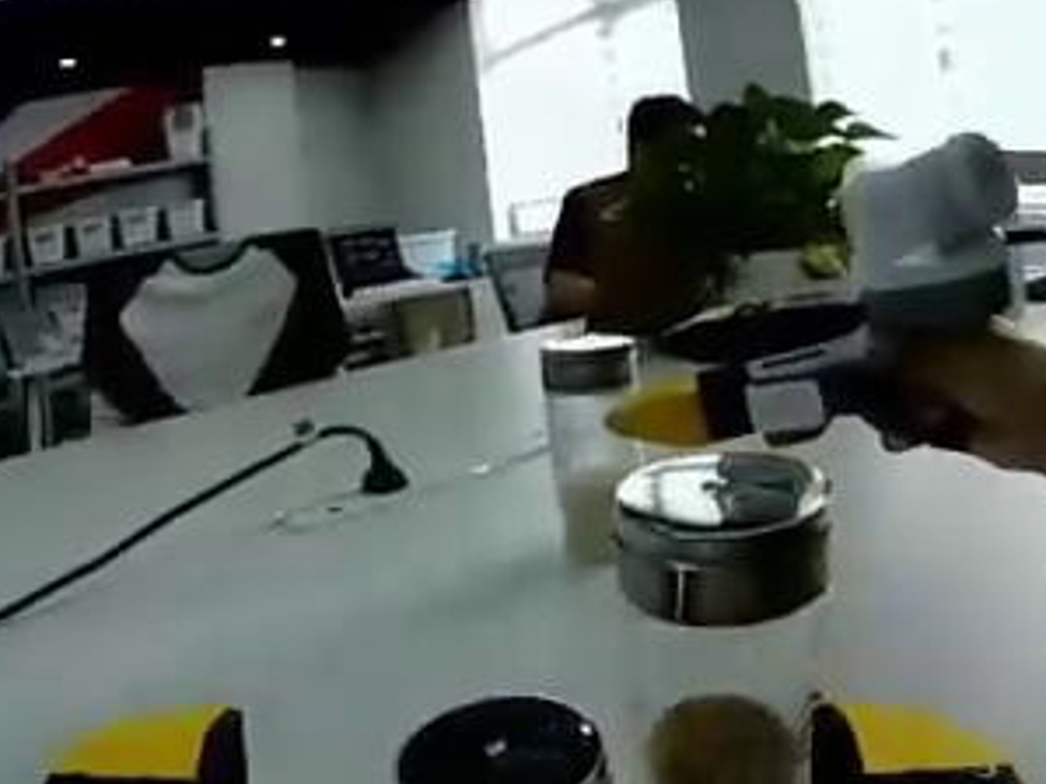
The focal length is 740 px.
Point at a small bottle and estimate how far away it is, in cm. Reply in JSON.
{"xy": [585, 369], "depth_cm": 39.3}
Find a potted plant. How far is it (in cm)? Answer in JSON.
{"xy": [739, 187], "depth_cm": 95.9}
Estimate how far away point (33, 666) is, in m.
0.33
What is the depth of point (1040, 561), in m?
0.32
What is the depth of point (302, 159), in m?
5.03
